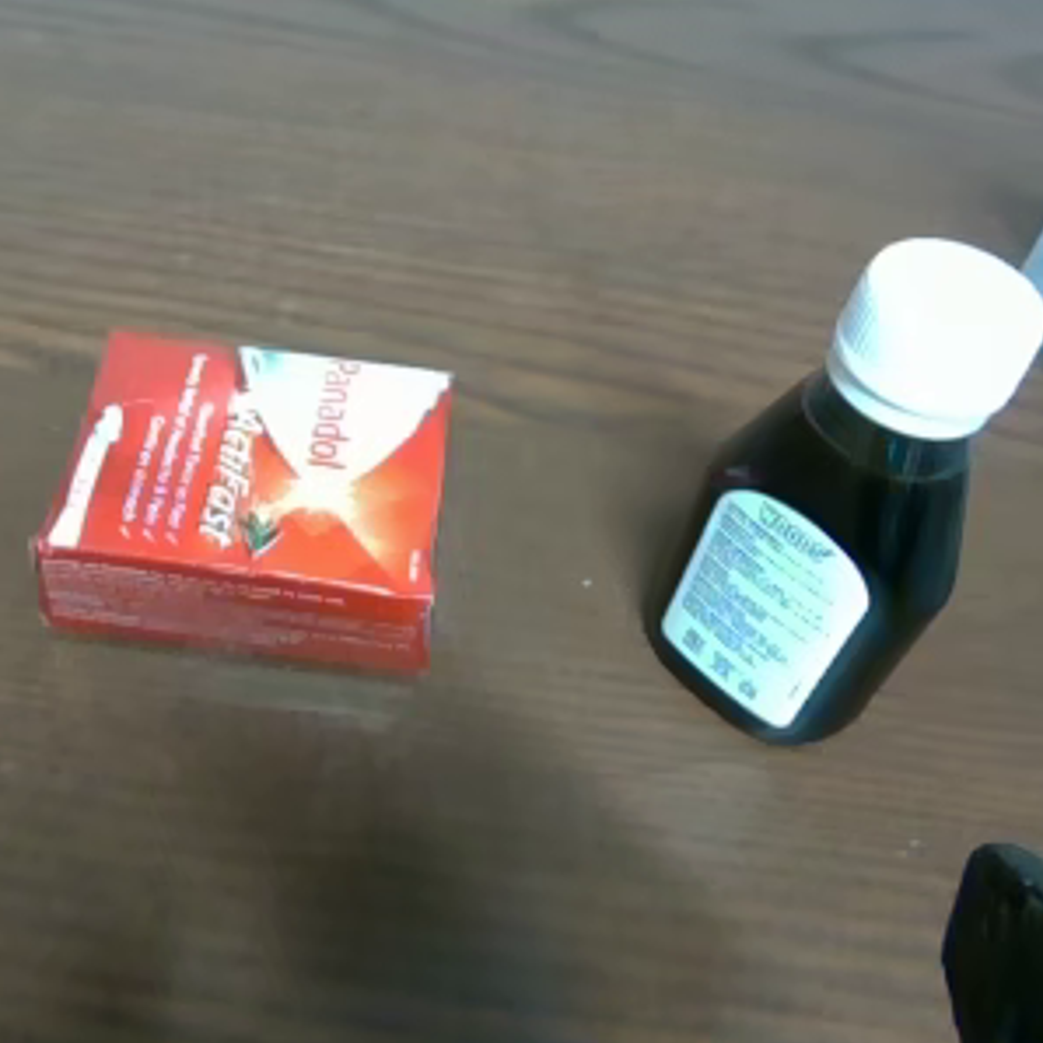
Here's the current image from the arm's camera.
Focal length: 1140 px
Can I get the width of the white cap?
Somewhere near 2.9 centimetres.

